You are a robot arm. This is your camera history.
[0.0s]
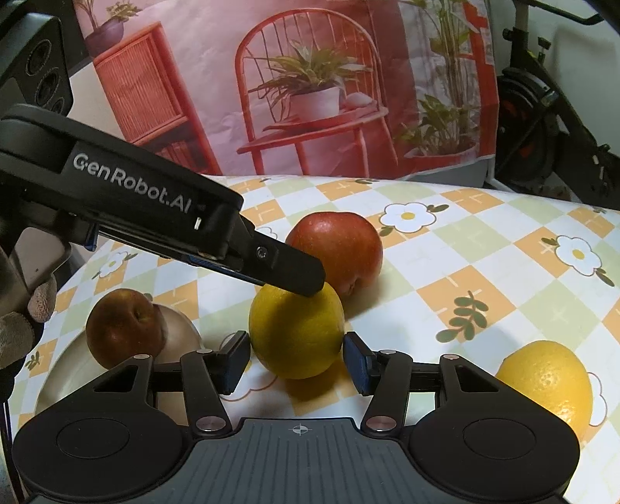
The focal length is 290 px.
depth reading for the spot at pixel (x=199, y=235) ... 73 mm
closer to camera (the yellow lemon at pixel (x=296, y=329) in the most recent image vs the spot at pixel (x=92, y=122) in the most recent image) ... the yellow lemon at pixel (x=296, y=329) in the most recent image
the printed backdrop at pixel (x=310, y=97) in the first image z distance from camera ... 682 mm
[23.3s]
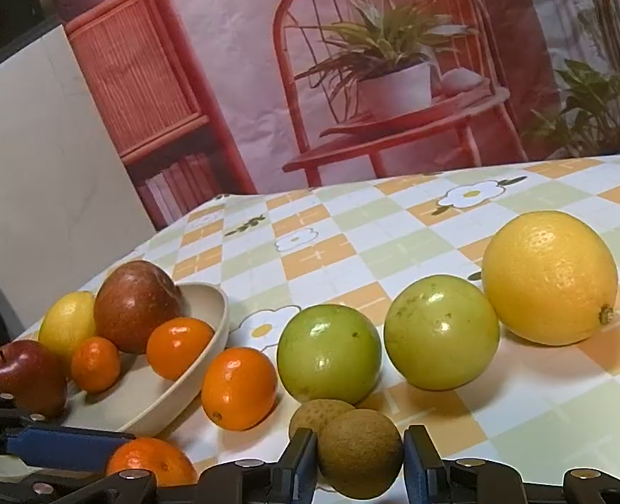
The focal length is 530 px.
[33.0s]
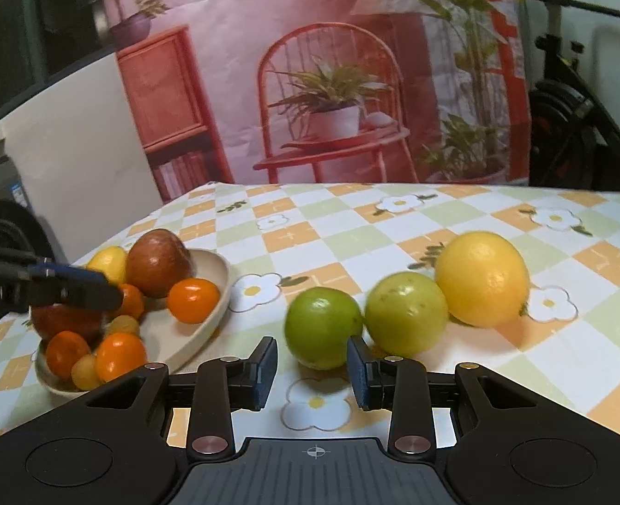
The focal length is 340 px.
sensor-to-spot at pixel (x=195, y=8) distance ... 686 mm
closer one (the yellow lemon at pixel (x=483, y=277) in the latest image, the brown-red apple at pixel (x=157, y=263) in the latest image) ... the yellow lemon
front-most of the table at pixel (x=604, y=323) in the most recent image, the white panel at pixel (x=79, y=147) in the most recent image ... the table
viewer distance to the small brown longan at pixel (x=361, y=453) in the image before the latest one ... 132 mm
